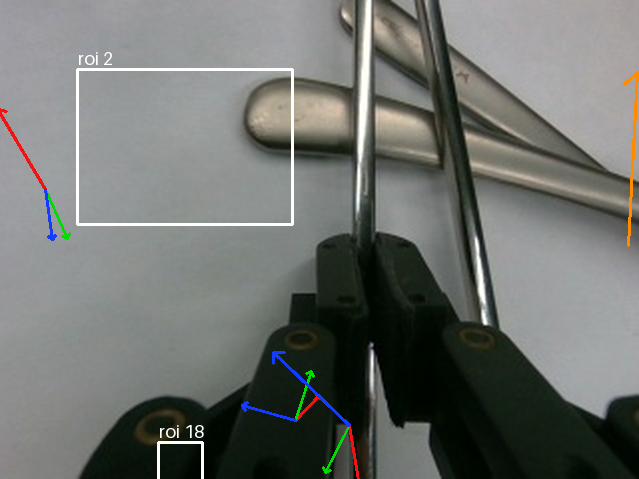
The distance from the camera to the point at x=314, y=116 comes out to 0.108 metres.
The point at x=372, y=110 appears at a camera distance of 0.105 metres.
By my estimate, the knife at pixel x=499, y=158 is 0.114 metres from the camera.
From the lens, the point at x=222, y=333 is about 0.110 metres away.
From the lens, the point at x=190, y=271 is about 0.108 metres away.
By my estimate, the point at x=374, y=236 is 0.101 metres from the camera.
